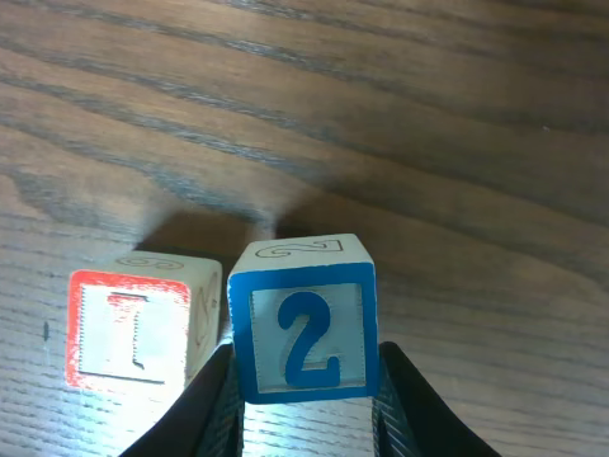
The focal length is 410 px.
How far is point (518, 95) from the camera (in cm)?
11.6
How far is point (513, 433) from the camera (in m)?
0.125
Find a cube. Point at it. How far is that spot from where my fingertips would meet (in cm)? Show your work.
Where the fingertips would meet: pixel (301, 378), depth ≈ 9.5 cm
Cube: pixel (301, 284), depth ≈ 8.2 cm
Forward = object depth − fingertip depth = 8.2 − 9.5 = -1.3 cm
Right of the fingertips ≈ 0.0 cm
Down from the fingertips ≈ -2.3 cm
Total distance = √(forward² + right² + down²) = √((-1.3)² + 0.0² + (-2.3)²) = 2.6 cm
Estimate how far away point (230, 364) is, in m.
0.084
